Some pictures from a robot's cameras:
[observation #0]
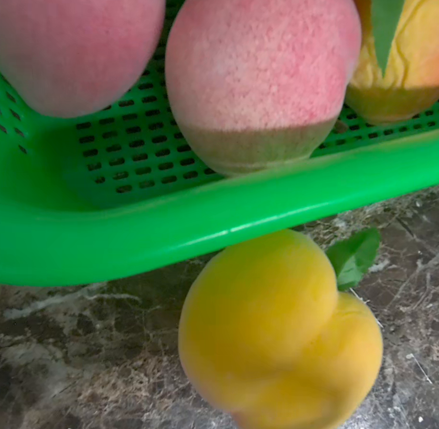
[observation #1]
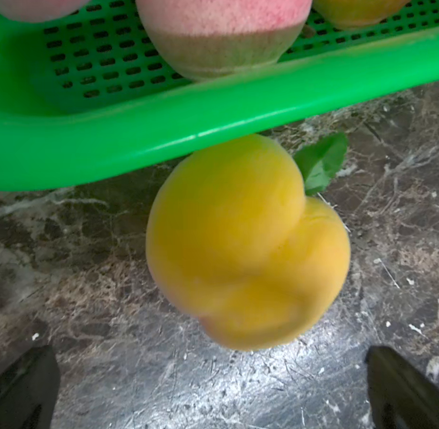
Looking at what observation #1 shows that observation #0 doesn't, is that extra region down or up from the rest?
down
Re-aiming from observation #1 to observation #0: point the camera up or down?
up
